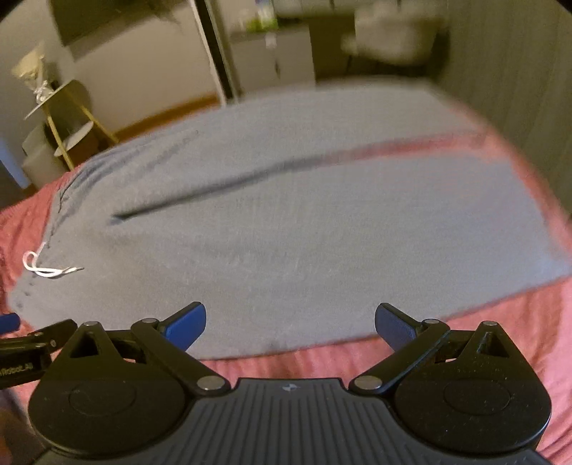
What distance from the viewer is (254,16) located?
1.157m

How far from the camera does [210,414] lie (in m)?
0.046

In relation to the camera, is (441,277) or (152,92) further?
(152,92)

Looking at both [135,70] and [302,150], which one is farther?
[135,70]

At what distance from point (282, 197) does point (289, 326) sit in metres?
0.181

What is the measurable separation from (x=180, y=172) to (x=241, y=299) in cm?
24.8

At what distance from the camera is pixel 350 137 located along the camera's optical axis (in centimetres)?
45.1

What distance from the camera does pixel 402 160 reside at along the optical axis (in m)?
0.408

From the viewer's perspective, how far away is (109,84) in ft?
4.433

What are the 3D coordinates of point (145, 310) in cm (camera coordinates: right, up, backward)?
(-18.9, -9.0, -30.7)

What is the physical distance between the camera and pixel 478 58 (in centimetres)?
82.5

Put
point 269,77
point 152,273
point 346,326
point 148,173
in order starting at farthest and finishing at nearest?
point 269,77, point 148,173, point 152,273, point 346,326

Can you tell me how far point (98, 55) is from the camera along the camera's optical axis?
1.146m

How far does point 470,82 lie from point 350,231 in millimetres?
1351

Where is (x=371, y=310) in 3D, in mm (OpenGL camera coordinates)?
(89, -74, -272)

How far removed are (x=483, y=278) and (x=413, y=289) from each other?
0.100 meters

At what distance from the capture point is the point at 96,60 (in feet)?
3.818

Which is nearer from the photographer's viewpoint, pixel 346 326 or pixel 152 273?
pixel 346 326

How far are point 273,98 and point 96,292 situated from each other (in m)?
0.527

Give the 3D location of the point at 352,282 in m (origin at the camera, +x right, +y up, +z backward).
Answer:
(0.072, -0.045, -0.293)

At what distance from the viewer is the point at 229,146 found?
0.440 meters

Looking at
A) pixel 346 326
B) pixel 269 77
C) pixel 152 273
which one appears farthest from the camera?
pixel 269 77

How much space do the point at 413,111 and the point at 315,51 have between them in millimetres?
1048
